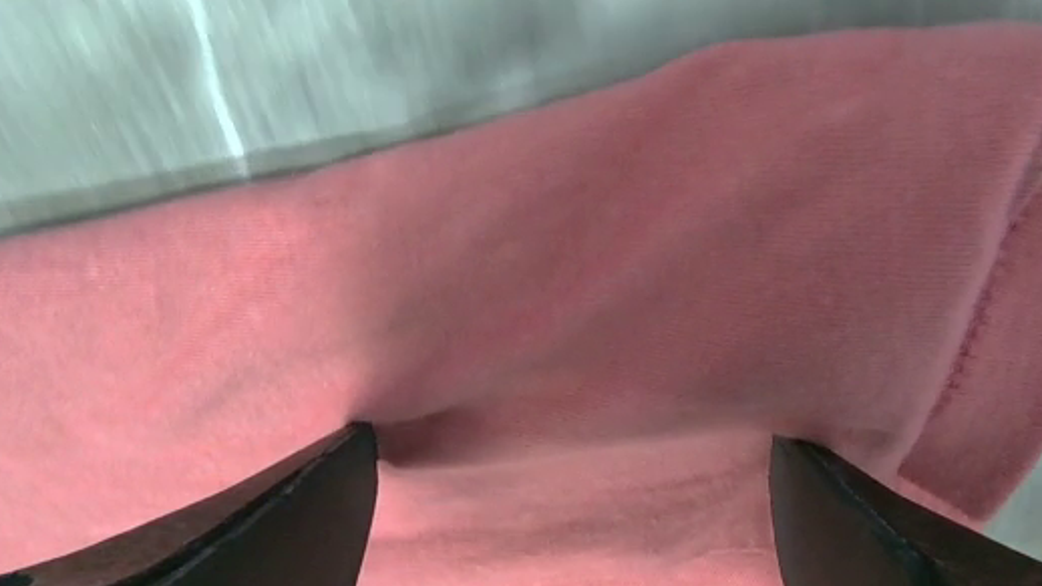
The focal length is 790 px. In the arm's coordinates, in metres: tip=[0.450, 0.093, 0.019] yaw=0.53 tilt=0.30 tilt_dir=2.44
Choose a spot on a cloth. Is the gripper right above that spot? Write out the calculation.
Cloth: pixel (843, 242)
Where the gripper would land: (569, 442)
Error right in the image ≈ 0.043 m
Error up in the image ≈ 0.046 m
Image right, in the arm's axes = (cos(yaw), sin(yaw)) = (cos(0.53), sin(0.53)) = (0.863, 0.506)
Image up, in the arm's axes = (-sin(yaw), cos(yaw)) = (-0.506, 0.863)
Move = error right · image right + error up · image up = 0.043 · (0.863, 0.506) + 0.046 · (-0.506, 0.863) = (0.014, 0.061) m
Goal = tip + move = (0.450, 0.093) + (0.014, 0.061) = (0.464, 0.154) m
Length of the move = √(0.014² + 0.061²) = 0.063 m
Lined up (within 0.02 m)? 0.063 ≥ 0.02, so no
